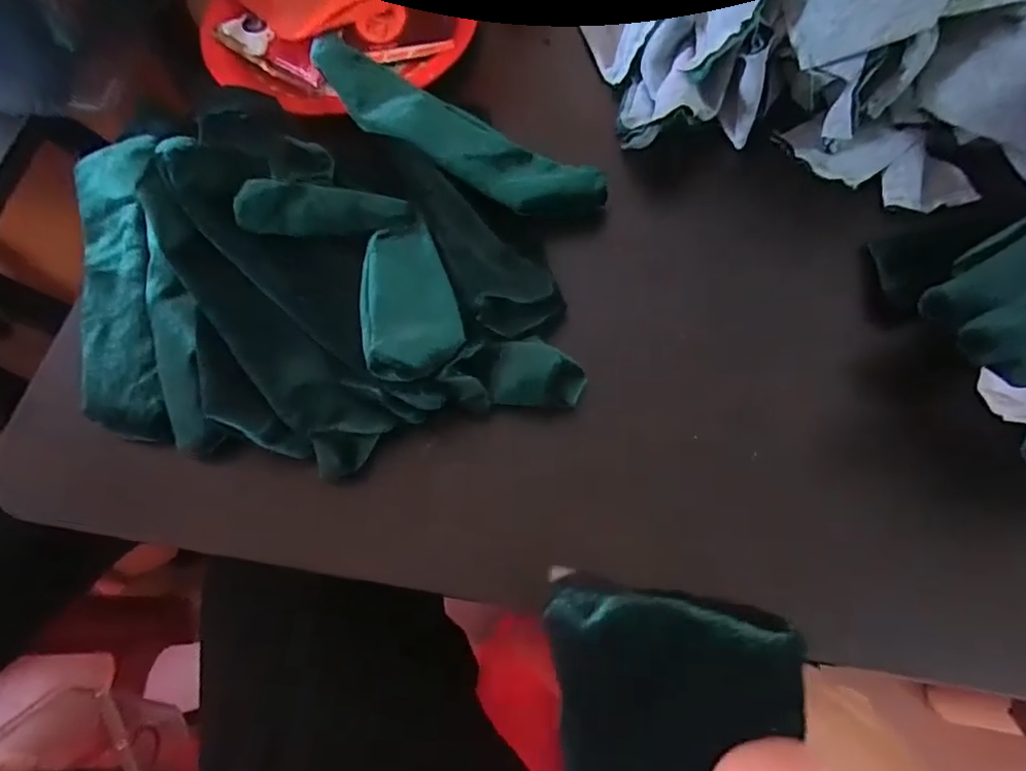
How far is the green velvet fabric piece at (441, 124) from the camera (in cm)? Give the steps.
Edges: (311, 57), (602, 206)
Physical size ≈ 17.0 cm
Apparent size = √((602 − 311)² + (206 − 57)²) = 327 px
Focal length ≈ 580 px
Distance = focal length × physical size ÷ apparent size = 580 × 17.0 ÷ 327 = 30.2 cm
